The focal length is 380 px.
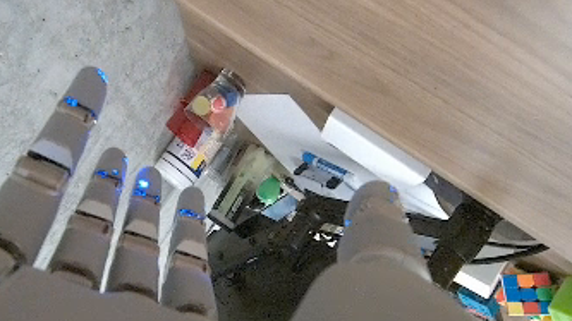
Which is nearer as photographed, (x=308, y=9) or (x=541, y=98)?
(x=541, y=98)

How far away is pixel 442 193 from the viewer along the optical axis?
22.24 inches

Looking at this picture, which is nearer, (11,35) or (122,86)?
(11,35)

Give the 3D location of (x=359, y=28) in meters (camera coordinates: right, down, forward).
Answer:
(0.057, -0.101, 0.356)

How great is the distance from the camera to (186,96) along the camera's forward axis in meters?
0.856

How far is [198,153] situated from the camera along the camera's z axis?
888 millimetres

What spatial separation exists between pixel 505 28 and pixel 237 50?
0.416m

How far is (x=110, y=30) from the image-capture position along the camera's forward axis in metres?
0.522

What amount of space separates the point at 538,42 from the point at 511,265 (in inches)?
18.15

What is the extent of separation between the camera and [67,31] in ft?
1.470

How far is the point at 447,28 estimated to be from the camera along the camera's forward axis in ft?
1.008

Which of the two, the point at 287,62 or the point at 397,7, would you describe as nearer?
the point at 397,7

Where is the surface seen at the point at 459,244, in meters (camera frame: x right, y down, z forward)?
(0.204, 0.098, 0.511)

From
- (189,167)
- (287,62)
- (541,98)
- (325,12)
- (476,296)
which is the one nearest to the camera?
(541,98)

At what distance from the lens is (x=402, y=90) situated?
1.279 feet

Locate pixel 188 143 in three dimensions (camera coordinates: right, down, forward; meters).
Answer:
(-0.211, -0.033, 0.788)

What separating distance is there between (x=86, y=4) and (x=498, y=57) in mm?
435

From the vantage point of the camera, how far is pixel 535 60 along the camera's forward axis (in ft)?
0.952

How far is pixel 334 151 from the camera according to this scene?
2.398ft

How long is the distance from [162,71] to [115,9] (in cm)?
20.6

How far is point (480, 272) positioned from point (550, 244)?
7.52 inches

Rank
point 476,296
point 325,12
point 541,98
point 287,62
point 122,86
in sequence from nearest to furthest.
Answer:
point 541,98 < point 325,12 < point 287,62 < point 122,86 < point 476,296

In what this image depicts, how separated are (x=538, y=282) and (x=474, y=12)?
474 millimetres
